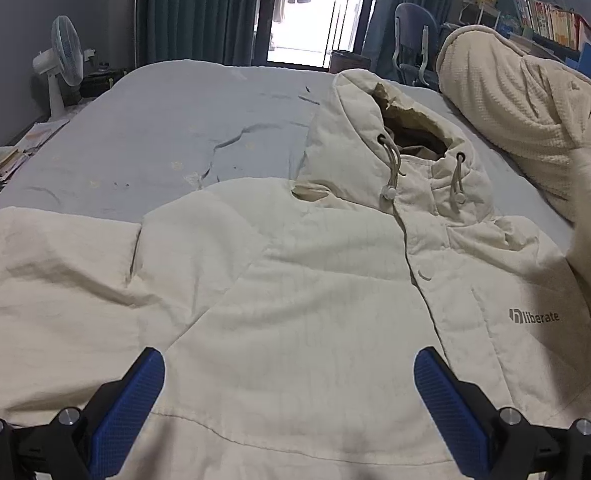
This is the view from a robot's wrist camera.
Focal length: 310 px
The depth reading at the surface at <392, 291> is 10 inches.
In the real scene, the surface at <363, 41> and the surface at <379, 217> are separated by 95 inches, point to point.
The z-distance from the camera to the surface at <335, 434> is 6 inches.
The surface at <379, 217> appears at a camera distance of 12 inches.
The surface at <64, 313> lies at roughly 6 inches from the camera.
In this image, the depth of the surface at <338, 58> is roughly 70 inches.
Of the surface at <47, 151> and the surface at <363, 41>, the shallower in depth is the surface at <47, 151>.
